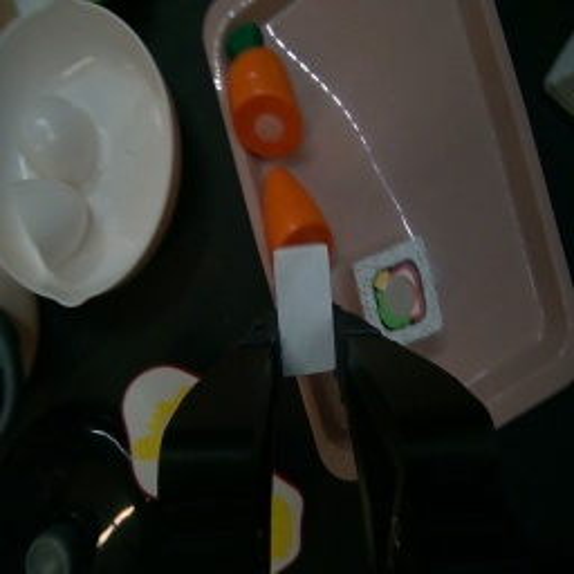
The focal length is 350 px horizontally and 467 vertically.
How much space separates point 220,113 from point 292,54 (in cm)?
5.1

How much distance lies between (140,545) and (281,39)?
0.805 ft

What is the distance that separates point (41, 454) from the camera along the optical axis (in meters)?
0.217

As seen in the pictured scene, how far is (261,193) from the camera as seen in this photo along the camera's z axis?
0.199 m

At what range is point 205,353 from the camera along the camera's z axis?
0.214 m

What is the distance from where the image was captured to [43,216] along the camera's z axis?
0.187 meters

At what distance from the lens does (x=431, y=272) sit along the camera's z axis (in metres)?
0.204

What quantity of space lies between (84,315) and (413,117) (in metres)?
0.221

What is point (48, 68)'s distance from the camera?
0.664 feet

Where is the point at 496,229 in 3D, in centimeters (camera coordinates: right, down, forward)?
(12.0, -2.4, 20.2)

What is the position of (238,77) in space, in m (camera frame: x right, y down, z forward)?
(-0.025, -0.079, 0.178)

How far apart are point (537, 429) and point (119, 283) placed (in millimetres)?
240

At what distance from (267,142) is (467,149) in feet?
0.380

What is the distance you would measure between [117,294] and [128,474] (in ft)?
0.270

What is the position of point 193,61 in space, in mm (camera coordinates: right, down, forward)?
(-59, -104, 216)

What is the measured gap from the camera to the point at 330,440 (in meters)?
0.198

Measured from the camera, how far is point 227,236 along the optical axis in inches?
8.42

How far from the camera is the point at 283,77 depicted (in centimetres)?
18.2
